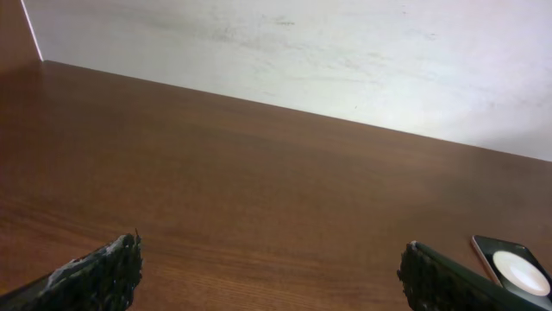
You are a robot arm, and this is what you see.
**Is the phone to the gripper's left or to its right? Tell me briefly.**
The phone lies to the gripper's right.

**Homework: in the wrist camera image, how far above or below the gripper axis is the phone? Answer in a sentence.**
In the gripper frame, the vertical correction needed to align with the phone is 19.1 cm down.

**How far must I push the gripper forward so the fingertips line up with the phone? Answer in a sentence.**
Along the tool axis, the phone sits beyond the tool tip by 16.5 cm.

